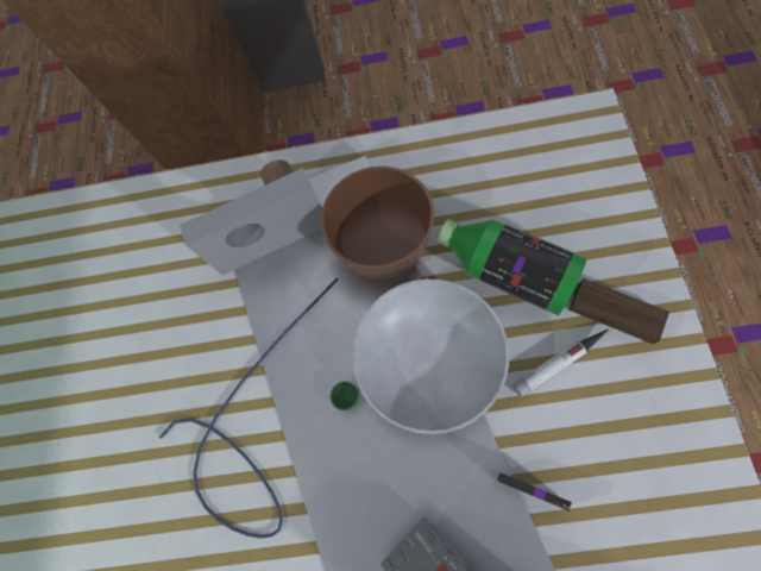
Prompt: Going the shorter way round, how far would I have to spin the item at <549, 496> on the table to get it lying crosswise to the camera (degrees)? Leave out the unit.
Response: 22

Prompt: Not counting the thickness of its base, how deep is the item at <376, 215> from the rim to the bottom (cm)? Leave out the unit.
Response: 5.5

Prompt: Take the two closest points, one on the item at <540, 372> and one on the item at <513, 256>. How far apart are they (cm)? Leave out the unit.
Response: 3.5

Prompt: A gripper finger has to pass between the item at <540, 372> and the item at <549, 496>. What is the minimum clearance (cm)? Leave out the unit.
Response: 8.2

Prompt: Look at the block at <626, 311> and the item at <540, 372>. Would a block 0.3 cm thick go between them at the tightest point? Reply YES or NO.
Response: YES.

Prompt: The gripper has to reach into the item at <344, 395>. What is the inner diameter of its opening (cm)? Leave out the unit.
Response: 2.8

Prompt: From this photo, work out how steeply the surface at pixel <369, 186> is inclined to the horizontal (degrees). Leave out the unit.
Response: 80

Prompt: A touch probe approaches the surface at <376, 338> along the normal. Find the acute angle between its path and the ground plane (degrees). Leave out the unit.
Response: 48

